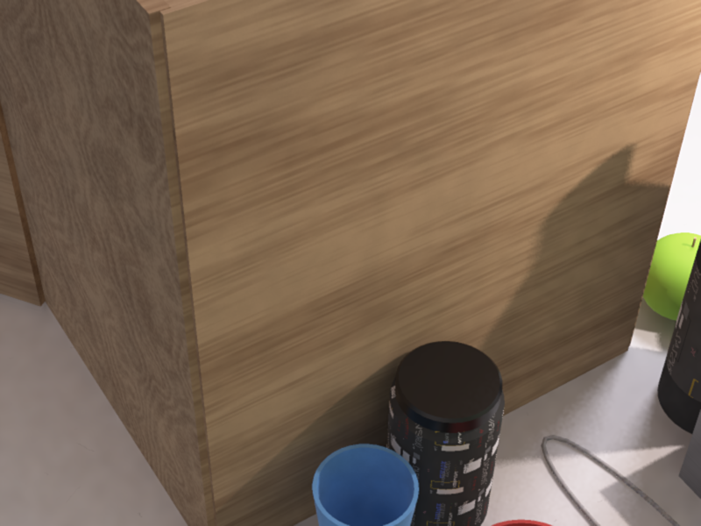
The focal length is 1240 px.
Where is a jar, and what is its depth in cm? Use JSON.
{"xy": [448, 430], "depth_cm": 83.3}
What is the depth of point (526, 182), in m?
0.834
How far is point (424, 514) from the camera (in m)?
0.899
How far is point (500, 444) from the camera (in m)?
0.998
